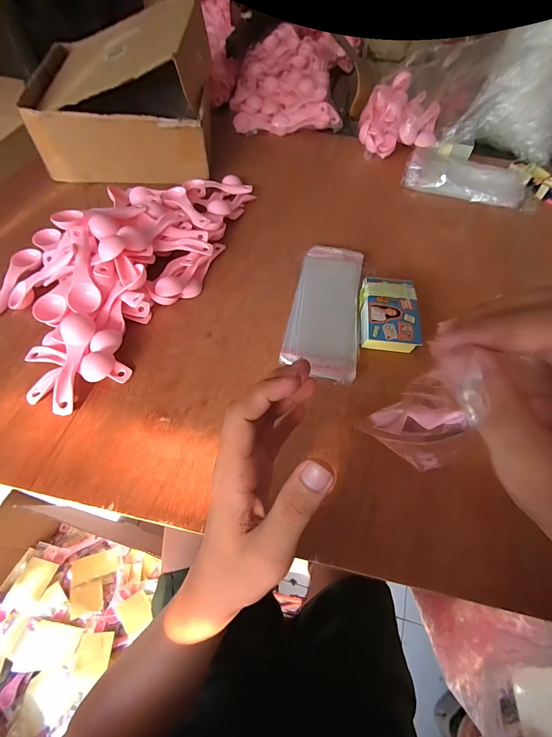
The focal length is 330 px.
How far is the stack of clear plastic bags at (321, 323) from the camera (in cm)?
42.5
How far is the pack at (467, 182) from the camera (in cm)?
58.4
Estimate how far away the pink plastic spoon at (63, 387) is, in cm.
34.6
